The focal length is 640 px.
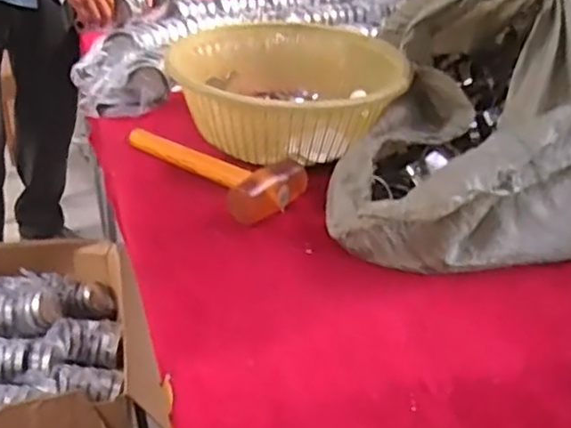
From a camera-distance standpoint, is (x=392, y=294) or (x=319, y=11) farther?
(x=319, y=11)

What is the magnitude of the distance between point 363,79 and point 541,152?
0.532m

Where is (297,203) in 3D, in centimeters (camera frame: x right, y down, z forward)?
(1.4, -1.2, 86.4)

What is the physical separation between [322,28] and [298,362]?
2.726 feet

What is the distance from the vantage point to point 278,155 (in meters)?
0.933

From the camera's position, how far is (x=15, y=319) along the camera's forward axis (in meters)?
1.181

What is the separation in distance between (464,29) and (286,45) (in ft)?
1.081

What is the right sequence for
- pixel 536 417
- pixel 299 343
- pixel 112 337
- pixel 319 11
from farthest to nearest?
pixel 319 11 → pixel 112 337 → pixel 299 343 → pixel 536 417

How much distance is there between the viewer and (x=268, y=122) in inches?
35.21

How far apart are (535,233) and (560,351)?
166 mm

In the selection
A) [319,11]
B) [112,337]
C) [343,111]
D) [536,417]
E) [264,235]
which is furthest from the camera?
[319,11]

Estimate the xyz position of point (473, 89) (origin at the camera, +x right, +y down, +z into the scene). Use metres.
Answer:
(0.314, -0.207, 1.124)

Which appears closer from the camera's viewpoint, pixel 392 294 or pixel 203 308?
pixel 203 308

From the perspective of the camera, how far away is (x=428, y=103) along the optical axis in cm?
101.8

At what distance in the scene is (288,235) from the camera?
2.659 feet

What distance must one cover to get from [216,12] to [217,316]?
3.252 ft

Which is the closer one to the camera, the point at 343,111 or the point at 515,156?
the point at 515,156

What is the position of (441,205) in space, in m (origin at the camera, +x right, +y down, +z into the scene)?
(0.156, -0.006, 0.661)

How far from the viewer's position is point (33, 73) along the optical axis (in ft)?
5.363

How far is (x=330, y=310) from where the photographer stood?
699mm

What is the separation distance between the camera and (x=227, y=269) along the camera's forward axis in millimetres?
736

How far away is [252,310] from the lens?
680 millimetres

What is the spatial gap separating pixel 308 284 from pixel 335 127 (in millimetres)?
271
